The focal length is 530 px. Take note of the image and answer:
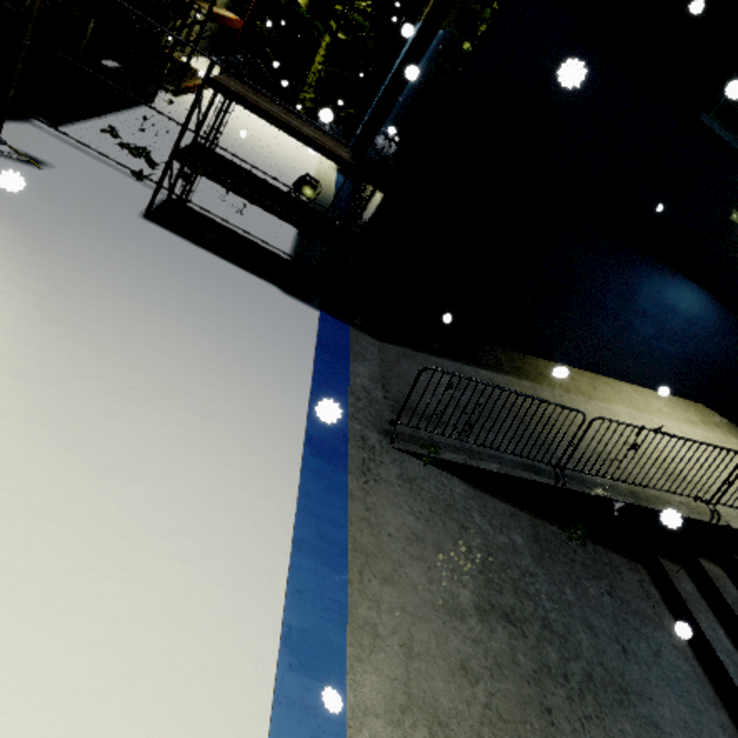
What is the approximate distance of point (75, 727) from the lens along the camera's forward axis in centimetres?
278

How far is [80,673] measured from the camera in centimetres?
295

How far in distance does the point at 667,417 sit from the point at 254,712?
8455 millimetres

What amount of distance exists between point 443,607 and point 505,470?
2.16 m

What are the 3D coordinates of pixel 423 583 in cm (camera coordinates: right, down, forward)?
(48, 183, 478)

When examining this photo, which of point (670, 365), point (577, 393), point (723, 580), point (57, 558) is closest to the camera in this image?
point (57, 558)

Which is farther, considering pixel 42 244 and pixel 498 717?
pixel 42 244

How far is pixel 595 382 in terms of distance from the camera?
377 inches

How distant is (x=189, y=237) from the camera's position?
24.2ft

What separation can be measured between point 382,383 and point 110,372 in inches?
137

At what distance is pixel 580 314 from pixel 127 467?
7.73 m

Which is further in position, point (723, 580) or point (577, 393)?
point (577, 393)

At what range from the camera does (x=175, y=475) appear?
4213 mm

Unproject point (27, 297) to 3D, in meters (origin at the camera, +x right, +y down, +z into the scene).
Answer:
(-3.07, -0.66, 4.81)

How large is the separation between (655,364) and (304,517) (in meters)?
7.96

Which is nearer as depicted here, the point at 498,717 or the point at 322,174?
the point at 498,717

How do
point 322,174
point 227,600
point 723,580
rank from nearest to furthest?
point 227,600, point 723,580, point 322,174

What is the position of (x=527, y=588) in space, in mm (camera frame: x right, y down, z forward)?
(1581, 2162, 5513)

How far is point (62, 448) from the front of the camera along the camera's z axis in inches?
152

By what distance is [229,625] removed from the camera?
357cm

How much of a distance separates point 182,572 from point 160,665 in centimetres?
59

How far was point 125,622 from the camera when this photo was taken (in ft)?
10.7

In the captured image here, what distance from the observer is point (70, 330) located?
480 centimetres
